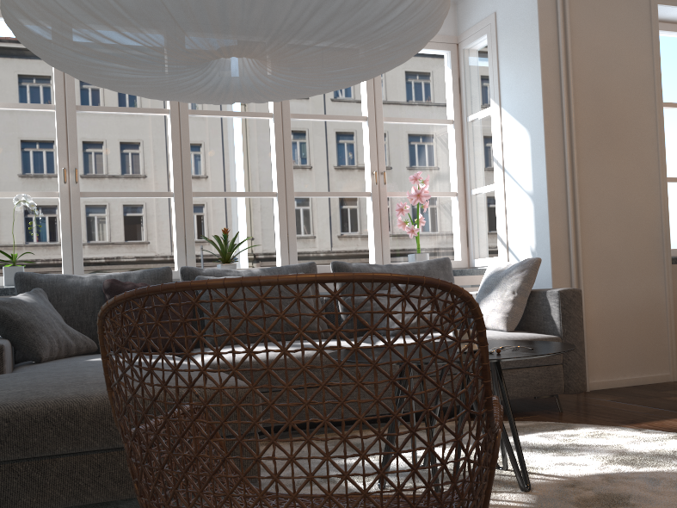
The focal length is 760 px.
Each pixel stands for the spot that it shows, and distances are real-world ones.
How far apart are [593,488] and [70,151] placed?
3.56m

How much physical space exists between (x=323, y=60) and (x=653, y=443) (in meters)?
2.01

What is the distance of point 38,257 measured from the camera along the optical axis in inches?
2260

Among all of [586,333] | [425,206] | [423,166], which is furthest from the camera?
[423,166]

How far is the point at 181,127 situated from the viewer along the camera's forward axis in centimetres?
489

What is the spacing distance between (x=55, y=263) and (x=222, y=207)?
43.9 ft

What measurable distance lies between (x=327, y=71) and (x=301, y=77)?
0.11 metres

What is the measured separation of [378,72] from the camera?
286 centimetres

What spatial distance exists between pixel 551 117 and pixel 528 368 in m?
1.71

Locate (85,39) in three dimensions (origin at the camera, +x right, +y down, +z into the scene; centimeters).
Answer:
(-76, -65, 231)

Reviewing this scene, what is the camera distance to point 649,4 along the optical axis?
5.14 meters

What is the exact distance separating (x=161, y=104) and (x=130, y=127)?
2.95 m

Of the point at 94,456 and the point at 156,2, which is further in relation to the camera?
the point at 94,456

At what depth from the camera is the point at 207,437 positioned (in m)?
1.21

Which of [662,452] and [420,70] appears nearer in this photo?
[662,452]

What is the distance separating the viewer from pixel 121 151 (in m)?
58.1

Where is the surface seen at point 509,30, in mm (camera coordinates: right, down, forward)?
(1123, -1464, 5090)

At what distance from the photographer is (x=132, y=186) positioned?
58099mm

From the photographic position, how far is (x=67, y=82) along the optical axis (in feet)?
15.3

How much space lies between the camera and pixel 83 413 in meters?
2.20

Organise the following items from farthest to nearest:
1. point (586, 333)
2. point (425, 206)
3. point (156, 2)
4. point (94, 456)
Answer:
point (425, 206)
point (586, 333)
point (94, 456)
point (156, 2)

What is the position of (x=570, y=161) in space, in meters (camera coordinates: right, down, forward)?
(1.45, -0.58, 4.83)

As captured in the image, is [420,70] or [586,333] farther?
[420,70]
